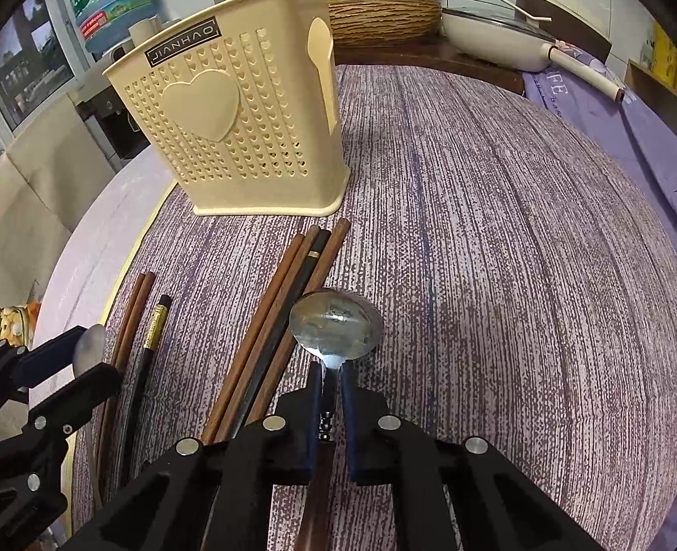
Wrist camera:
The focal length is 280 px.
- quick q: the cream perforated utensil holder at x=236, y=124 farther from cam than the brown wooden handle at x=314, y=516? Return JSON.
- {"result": true}
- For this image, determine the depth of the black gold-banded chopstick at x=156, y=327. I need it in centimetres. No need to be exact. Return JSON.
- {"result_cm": 16}
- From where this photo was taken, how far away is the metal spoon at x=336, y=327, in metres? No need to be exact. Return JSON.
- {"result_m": 0.14}
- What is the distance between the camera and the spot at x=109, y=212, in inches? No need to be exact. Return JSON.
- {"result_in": 11}
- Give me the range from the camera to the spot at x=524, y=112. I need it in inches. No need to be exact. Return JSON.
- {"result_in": 11}
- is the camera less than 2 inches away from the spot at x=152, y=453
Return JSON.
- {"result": false}
